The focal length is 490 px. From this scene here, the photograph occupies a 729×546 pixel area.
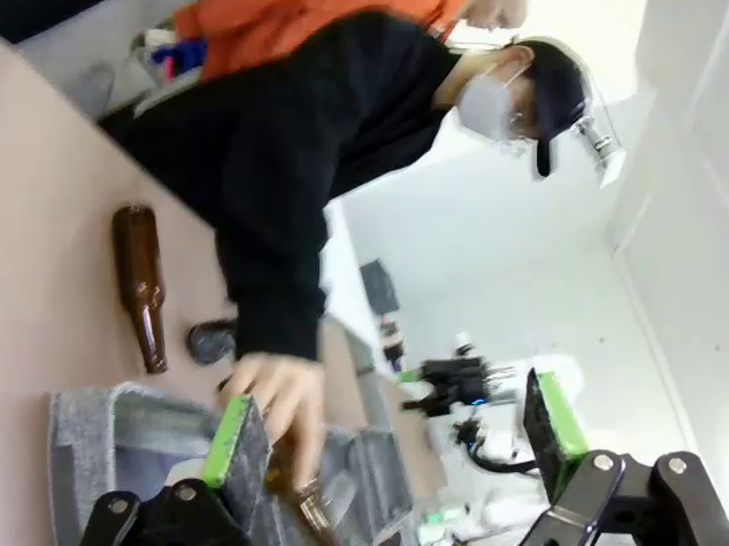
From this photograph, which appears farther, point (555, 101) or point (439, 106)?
point (439, 106)

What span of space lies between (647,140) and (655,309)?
138.7 cm

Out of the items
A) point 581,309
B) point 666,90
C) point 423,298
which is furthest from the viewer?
point 423,298

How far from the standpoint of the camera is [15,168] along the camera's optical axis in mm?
380

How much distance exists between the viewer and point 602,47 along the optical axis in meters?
2.08

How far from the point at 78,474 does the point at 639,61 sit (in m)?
2.77

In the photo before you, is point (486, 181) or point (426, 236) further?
point (426, 236)

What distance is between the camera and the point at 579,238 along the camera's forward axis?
144.33 inches

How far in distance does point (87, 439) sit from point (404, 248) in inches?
125.95

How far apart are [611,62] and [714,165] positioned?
778mm

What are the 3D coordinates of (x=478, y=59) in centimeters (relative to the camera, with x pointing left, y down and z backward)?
(-19.6, -37.1, -77.2)

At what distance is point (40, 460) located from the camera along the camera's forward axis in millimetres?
319

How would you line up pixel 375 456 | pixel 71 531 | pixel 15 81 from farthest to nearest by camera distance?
pixel 375 456
pixel 15 81
pixel 71 531

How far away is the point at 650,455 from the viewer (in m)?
3.07

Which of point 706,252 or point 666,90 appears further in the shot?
point 706,252

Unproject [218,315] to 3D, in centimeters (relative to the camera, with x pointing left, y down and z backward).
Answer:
(22.6, 6.6, -72.5)

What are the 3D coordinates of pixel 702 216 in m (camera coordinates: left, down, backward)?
(-1.801, -0.297, -2.137)

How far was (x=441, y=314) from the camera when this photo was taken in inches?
161.27

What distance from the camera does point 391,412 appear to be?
7.054ft

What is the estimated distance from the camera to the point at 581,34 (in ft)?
6.58

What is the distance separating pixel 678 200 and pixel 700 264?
39.5 cm

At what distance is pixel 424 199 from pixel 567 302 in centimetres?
163.8

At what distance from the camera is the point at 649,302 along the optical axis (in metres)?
3.25
